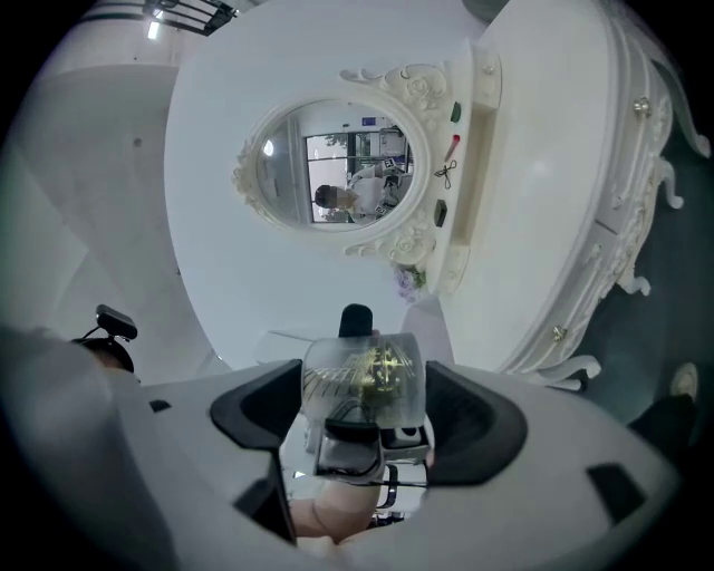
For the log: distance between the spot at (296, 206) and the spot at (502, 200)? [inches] My estimate is 25.3 inches.
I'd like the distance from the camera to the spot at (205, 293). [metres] I'd say 1.085 metres.
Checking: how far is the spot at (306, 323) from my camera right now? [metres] I'd say 1.021 metres.
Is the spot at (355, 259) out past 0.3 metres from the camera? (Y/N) Y
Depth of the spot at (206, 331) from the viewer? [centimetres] Approximately 160.5 centimetres.
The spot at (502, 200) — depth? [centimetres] That's 27.2 centimetres.
